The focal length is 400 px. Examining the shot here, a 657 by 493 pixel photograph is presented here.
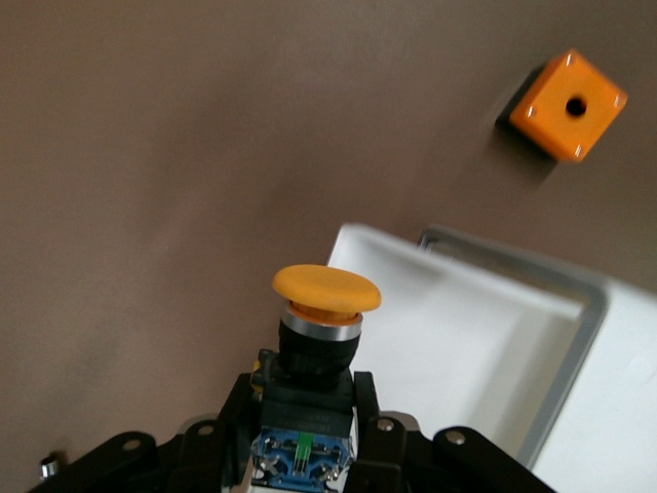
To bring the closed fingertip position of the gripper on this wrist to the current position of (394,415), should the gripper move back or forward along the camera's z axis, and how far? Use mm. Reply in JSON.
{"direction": "back", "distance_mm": 29}

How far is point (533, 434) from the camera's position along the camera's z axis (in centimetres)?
19.6

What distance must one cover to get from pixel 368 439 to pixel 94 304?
1.463ft

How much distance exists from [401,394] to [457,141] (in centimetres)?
29.8

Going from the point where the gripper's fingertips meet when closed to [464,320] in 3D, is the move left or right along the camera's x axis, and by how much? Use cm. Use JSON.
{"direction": "right", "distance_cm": 9.1}

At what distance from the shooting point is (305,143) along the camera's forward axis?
17.02 inches

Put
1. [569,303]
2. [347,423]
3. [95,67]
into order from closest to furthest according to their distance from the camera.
[347,423] → [569,303] → [95,67]

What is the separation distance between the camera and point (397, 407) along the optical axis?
25.4 centimetres

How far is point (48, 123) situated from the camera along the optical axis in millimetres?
414

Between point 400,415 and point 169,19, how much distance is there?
1.427 feet

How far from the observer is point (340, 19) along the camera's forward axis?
0.409 meters

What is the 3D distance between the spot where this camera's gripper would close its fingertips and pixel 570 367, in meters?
0.127

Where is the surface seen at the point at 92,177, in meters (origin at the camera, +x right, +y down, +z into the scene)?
(-0.258, -0.077, 0.427)

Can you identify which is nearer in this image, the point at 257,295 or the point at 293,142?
the point at 293,142

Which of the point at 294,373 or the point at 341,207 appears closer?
the point at 294,373

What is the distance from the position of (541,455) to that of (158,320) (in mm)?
409

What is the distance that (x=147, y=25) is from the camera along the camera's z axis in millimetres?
400

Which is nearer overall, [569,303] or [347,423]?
[347,423]

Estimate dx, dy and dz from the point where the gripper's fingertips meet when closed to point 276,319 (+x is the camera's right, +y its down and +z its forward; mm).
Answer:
(-54, 25, 307)

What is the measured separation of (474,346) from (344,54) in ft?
1.066

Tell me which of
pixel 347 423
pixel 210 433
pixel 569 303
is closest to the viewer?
pixel 210 433

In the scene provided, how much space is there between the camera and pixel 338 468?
14.0cm

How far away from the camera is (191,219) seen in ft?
1.450

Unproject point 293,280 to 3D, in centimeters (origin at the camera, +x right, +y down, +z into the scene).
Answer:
(-1.3, 1.1, 13.6)

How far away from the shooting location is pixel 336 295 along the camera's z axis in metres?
0.131

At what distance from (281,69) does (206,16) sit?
90 mm

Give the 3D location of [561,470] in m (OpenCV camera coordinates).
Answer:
(0.114, 0.110, 0.195)
